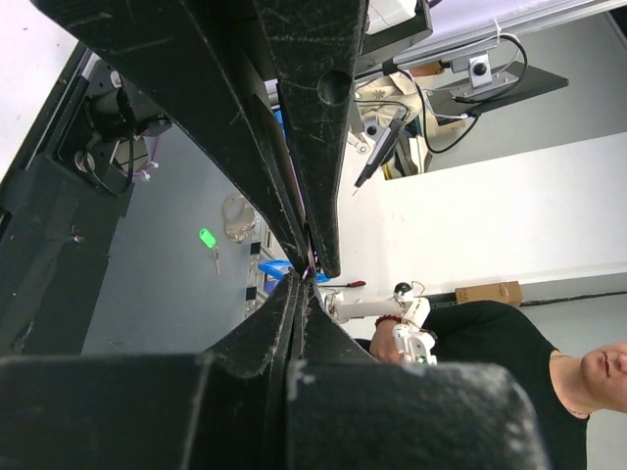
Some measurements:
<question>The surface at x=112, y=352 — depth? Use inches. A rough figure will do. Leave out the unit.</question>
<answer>20</answer>
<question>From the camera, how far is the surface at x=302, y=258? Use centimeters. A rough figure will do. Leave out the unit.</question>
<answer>14</answer>
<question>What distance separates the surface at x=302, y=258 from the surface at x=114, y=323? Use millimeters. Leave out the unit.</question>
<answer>479</answer>
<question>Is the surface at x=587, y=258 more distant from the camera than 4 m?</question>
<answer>no</answer>
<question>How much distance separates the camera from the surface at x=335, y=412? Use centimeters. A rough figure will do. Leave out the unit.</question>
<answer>3</answer>
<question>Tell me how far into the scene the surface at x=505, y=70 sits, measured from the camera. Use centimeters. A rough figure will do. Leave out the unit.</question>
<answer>75</answer>
